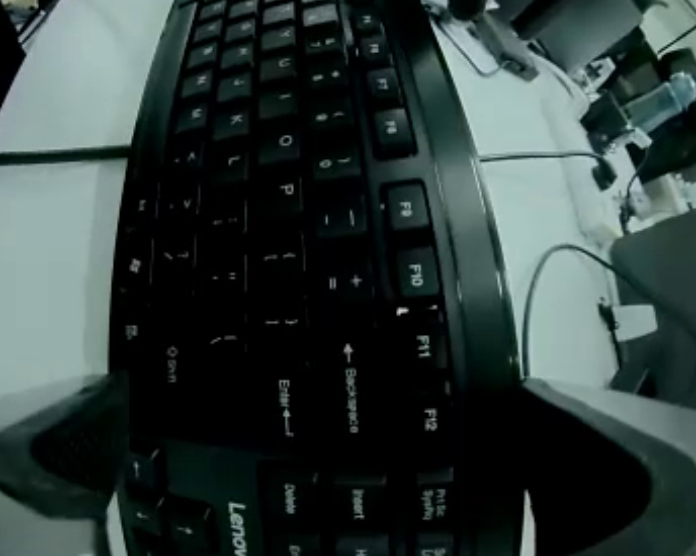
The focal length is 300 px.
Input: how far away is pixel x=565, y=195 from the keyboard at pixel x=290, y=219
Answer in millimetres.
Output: Approximately 398 mm
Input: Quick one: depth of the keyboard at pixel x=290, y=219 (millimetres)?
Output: Approximately 104 mm
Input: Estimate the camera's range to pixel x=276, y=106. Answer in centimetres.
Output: Approximately 10.8 cm
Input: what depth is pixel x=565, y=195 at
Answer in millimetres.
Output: Approximately 349 mm
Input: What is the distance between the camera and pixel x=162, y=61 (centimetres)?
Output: Approximately 11.4 cm
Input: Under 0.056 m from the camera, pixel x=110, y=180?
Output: Nope
